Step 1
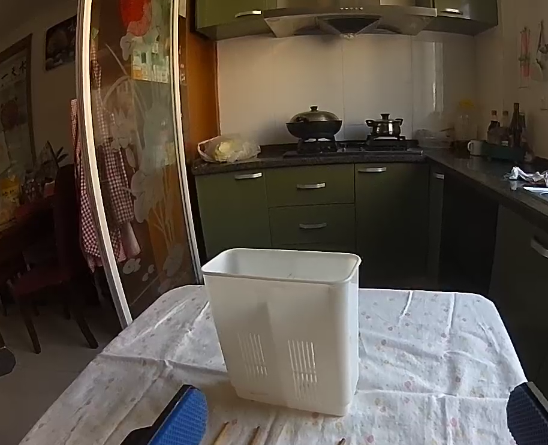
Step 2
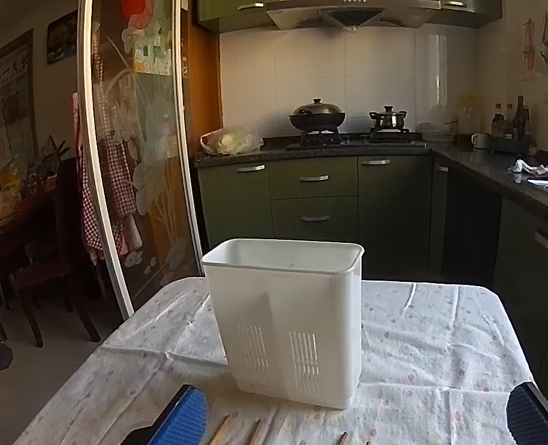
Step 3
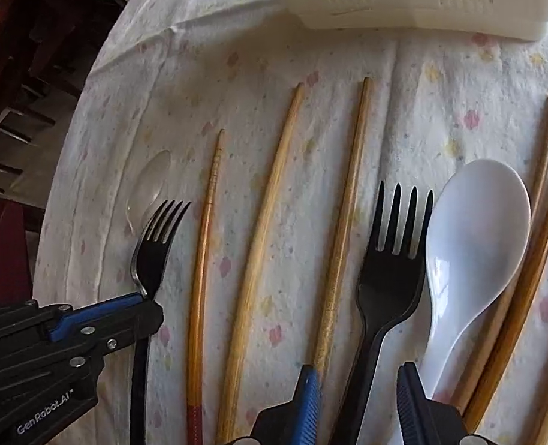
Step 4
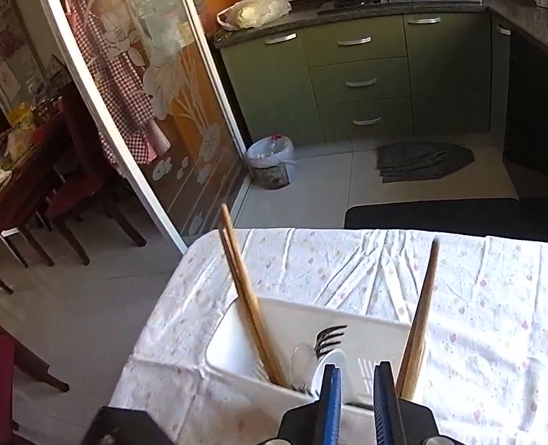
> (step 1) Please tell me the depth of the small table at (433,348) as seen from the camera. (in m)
0.42 metres
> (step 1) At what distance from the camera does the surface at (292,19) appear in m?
1.88 metres
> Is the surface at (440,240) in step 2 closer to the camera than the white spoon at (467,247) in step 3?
nope
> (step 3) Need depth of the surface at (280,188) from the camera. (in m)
0.18 metres
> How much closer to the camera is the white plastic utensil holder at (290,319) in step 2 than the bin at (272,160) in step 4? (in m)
1.53 metres
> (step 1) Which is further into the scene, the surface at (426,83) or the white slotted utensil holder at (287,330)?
the surface at (426,83)
